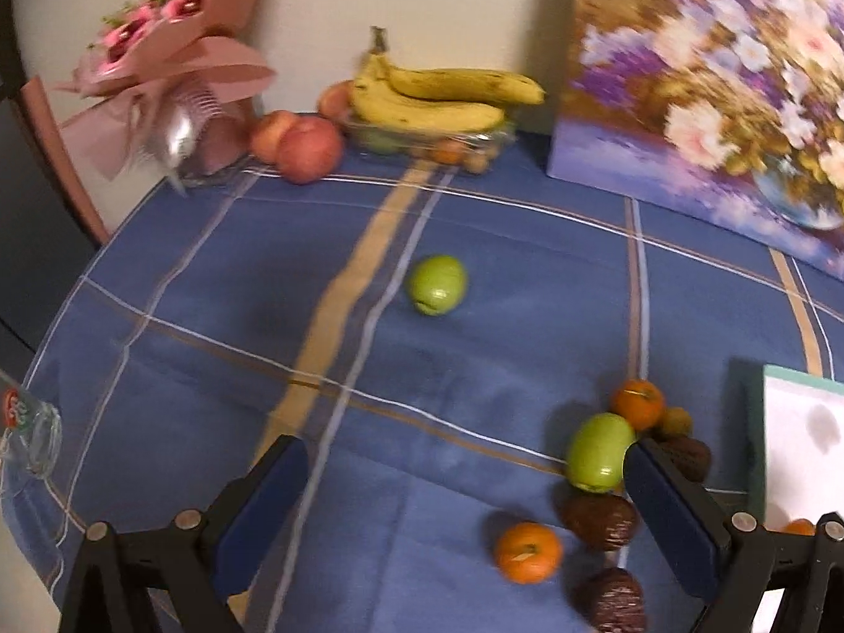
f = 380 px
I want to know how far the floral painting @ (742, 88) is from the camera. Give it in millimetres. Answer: 242 mm
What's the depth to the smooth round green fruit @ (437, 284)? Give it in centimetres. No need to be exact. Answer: 26 cm
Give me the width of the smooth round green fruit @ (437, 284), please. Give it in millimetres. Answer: 44 mm
